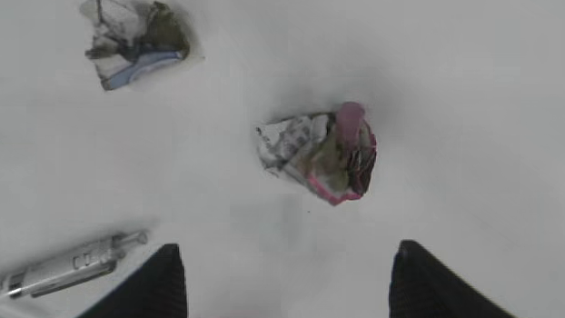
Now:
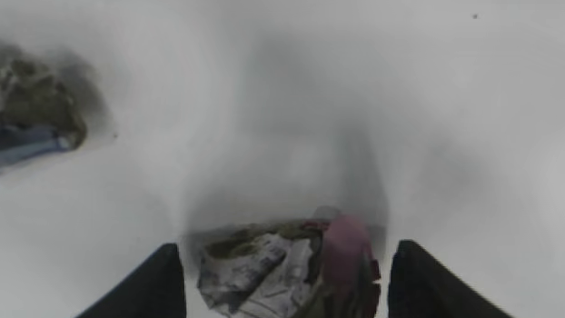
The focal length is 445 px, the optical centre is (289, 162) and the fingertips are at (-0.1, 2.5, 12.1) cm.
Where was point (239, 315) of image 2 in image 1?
[283, 174]
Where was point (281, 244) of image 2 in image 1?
[309, 123]
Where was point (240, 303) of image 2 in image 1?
[283, 165]
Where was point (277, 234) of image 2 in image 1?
[306, 116]
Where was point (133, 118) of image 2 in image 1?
[215, 43]
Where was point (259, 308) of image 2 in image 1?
[296, 172]
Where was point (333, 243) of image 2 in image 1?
[342, 116]
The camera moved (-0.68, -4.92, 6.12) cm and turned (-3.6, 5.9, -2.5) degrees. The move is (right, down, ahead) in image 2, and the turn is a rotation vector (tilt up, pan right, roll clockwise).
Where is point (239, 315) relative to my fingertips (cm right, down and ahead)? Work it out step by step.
In image 1: (283, 174)
Lens distortion: small
Without the rotation = (283, 174) rotated by (3.6, -5.9, 2.5) degrees = (237, 145)
Parallax in y = 145 - 315 = -170 px
Pixels from centre = 145 - 162 = -17 px
Depth = (focal length * move down - pixels from centre * move ahead) / parallax = (445 * (-4.92) - (-17) * 6.12) / (-170) = (-2189.4 - (-104.04)) / (-170) = -2085.36 / (-170) = 12.3 cm
Right of the camera = (x - centre x) * depth / focal length = (239 - 289) * 12.3 / 445 = -1.4 cm
Down from the camera = (y - centre y) * depth / focal length = (315 - 162) * 12.3 / 445 = 4.2 cm
Offset = (right, down, depth) - fingertips = (-1.4, 4.2, 12.3) - (-0.1, 2.5, 12.1) = (-1.3, 1.7, 0.2) cm
Would closing now pinch that exact spot? maybe
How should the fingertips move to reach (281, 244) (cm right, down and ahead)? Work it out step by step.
In image 1: (309, 123)
Lens distortion: small
Without the rotation = (309, 123) rotated by (3.6, -5.9, 2.5) degrees = (265, 95)
Parallax in y = 95 - 244 = -149 px
Pixels from centre = 95 - 162 = -67 px
Depth = (focal length * move down - pixels from centre * move ahead) / parallax = (445 * (-4.92) - (-67) * 6.12) / (-149) = (-2189.4 - (-410.04)) / (-149) = -1779.36 / (-149) = 11.9 cm
Right of the camera = (x - centre x) * depth / focal length = (281 - 289) * 11.9 / 445 = -0.2 cm
Down from the camera = (y - centre y) * depth / focal length = (244 - 162) * 11.9 / 445 = 2.2 cm
Offset = (right, down, depth) - fingertips = (-0.2, 2.2, 11.9) - (-0.1, 2.5, 12.1) = (-0.1, -0.3, -0.2) cm
Would closing now pinch that exact spot? yes
